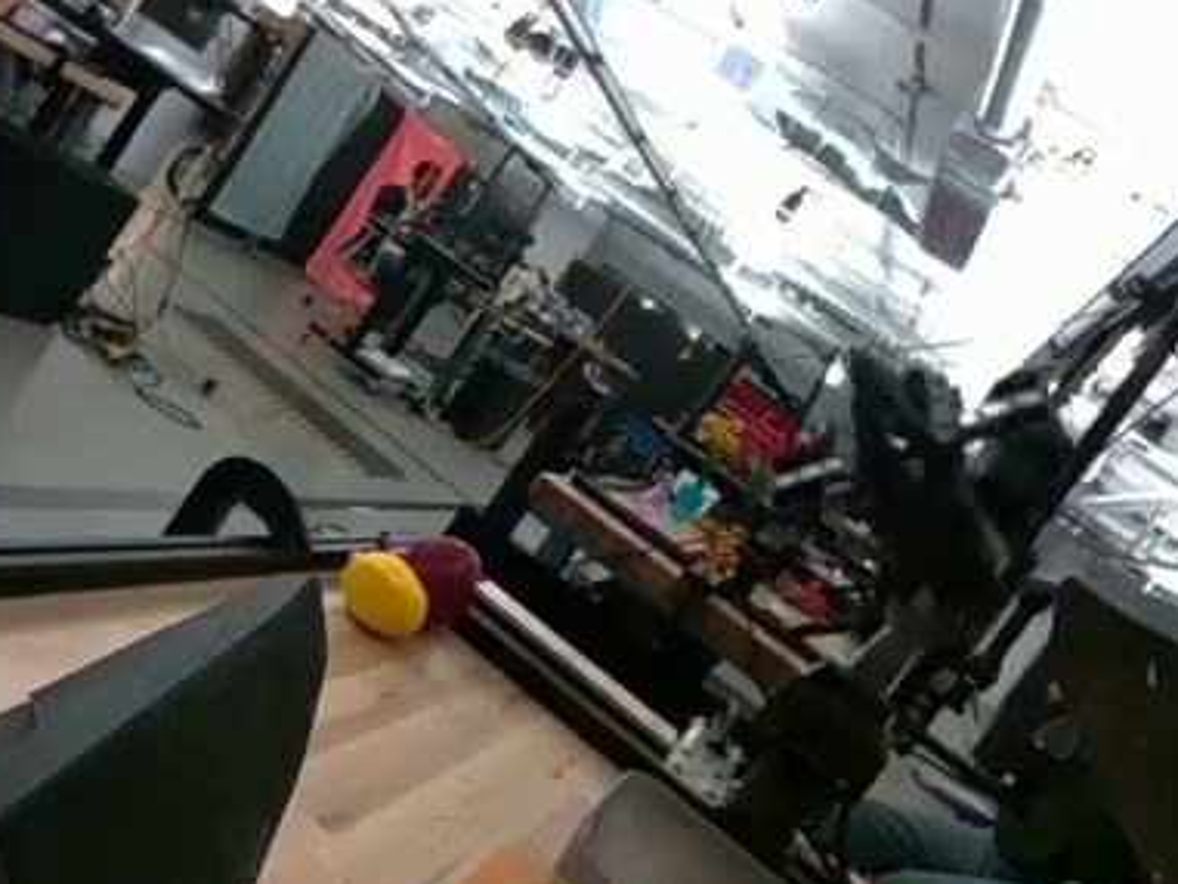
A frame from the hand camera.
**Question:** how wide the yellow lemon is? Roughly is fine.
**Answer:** 2 inches

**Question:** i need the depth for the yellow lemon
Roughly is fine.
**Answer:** 27 inches

